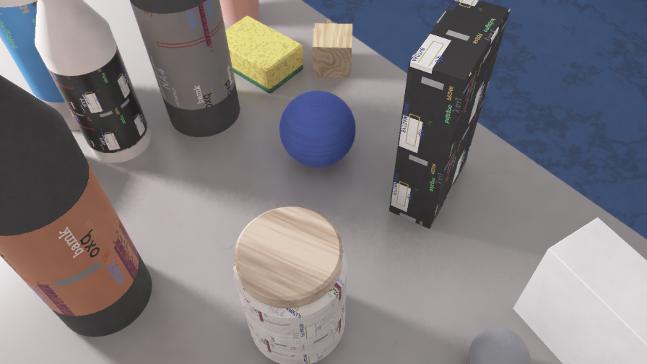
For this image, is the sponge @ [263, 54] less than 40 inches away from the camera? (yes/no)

yes

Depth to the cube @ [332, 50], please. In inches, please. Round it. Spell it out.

twenty-three inches

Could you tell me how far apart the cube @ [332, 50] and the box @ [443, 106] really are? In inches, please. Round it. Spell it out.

ten inches

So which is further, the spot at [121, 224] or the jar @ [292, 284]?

the spot at [121, 224]

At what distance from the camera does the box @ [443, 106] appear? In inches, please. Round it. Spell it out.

fifteen inches

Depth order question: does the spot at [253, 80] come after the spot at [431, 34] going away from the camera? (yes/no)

yes

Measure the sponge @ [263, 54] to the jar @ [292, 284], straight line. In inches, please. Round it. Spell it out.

thirteen inches

